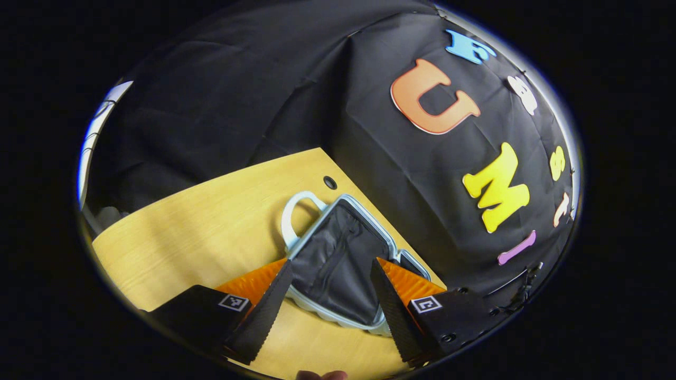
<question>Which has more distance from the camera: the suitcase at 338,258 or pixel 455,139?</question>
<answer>pixel 455,139</answer>
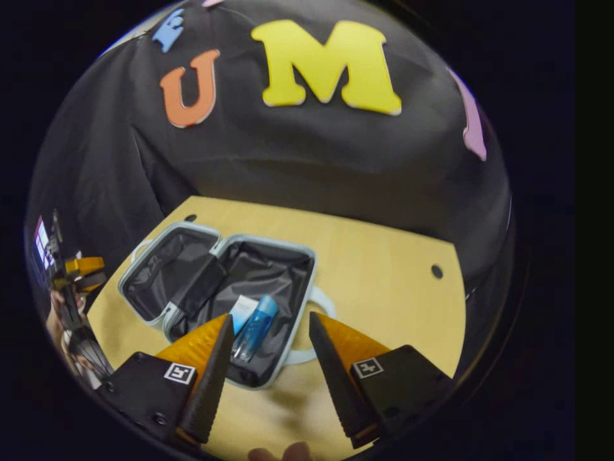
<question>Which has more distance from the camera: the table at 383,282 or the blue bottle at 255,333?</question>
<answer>table</answer>
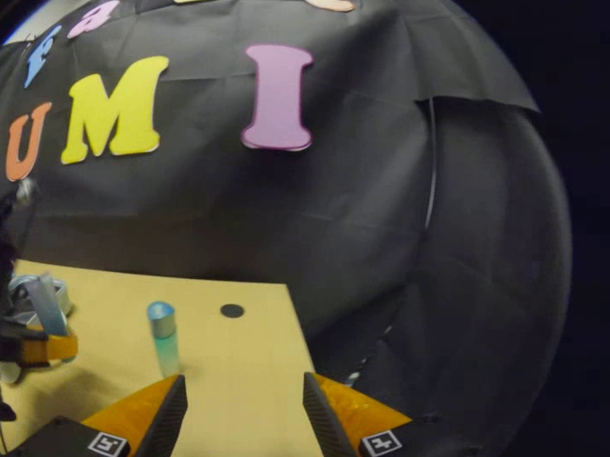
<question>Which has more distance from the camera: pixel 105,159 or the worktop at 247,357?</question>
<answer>pixel 105,159</answer>
